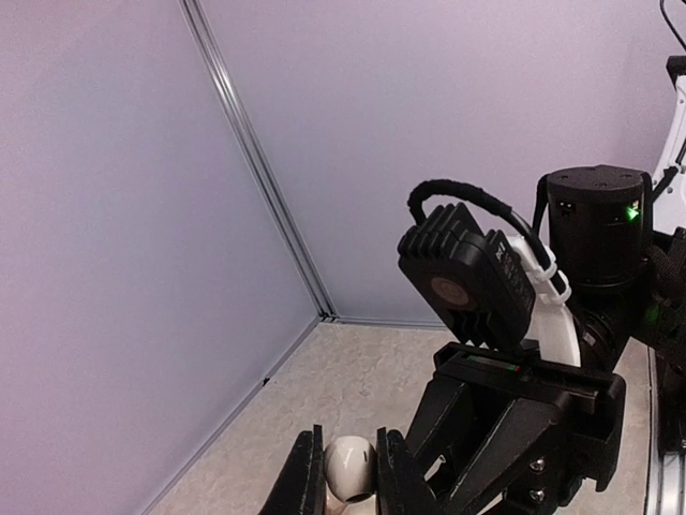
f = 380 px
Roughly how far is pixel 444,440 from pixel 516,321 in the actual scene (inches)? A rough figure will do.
2in
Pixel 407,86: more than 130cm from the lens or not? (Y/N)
N
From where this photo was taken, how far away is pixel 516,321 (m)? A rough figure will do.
0.12m
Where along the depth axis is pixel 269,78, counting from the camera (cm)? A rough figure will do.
70cm
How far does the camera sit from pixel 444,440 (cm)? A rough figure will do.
14cm
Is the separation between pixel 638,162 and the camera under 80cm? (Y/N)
Y
